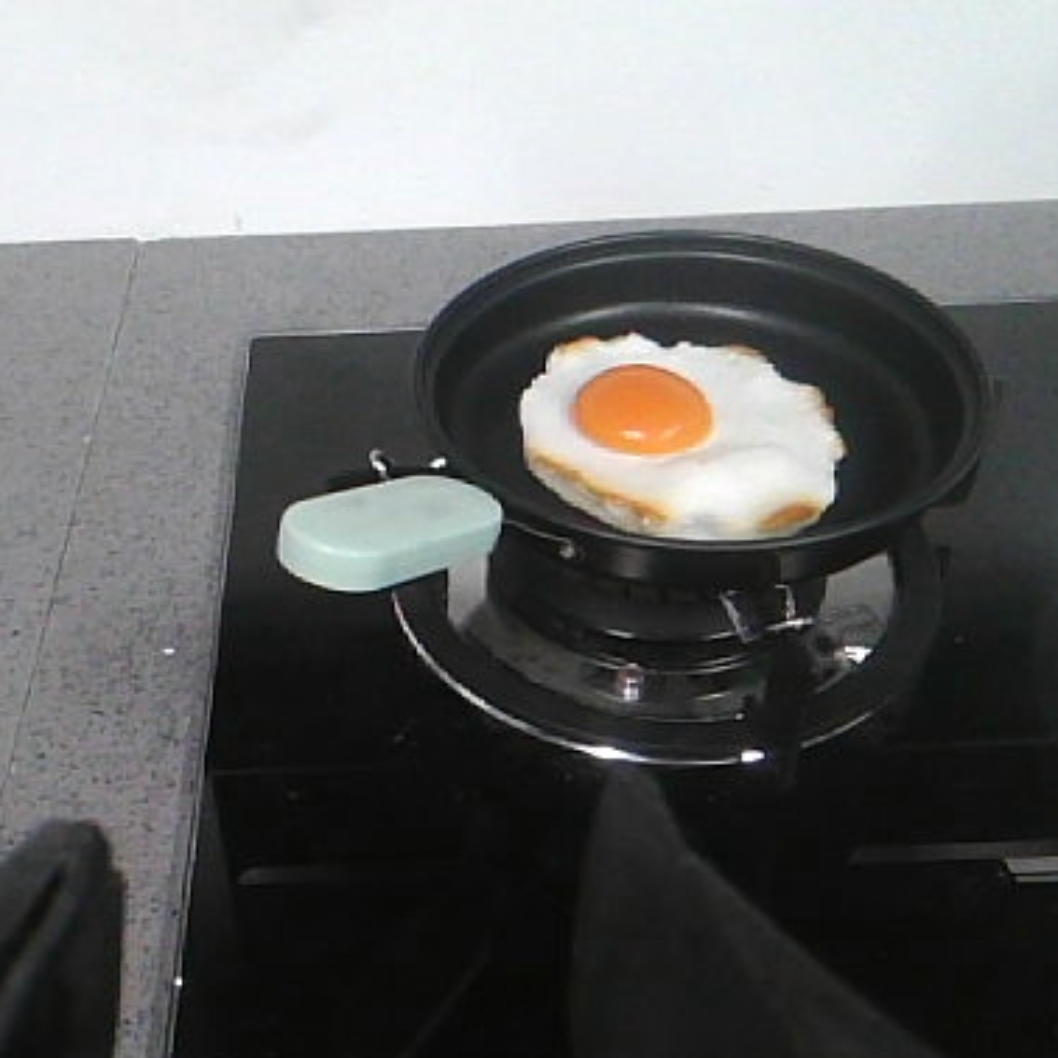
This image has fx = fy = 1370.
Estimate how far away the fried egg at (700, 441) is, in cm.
39.0
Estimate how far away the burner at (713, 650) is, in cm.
41.9
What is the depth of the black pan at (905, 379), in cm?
37.6
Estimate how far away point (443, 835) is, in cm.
38.5
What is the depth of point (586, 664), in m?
0.413
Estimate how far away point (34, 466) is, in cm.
53.0
